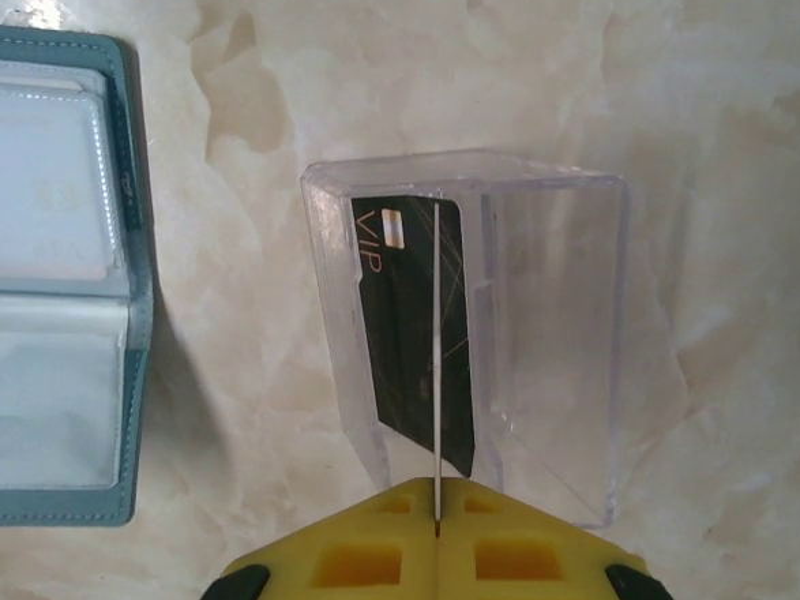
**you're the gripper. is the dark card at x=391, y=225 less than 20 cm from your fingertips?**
yes

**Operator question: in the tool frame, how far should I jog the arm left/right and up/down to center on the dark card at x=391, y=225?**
1.3 cm to the left / 2.5 cm up

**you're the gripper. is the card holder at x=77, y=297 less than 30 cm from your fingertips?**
yes

